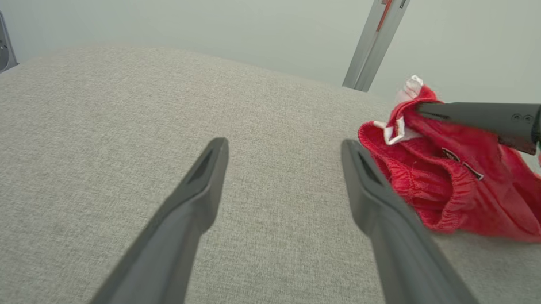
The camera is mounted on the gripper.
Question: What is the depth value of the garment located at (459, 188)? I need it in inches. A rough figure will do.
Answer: Approximately 8 inches.

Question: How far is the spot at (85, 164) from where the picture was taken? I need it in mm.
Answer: Around 227 millimetres.

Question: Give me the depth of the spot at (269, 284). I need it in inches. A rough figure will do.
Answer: Estimated at 7 inches.

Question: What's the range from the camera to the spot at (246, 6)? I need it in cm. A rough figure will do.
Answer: 66 centimetres from the camera.

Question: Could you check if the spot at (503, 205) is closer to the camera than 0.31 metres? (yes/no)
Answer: Yes

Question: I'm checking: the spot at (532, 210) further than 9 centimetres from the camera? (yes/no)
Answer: Yes

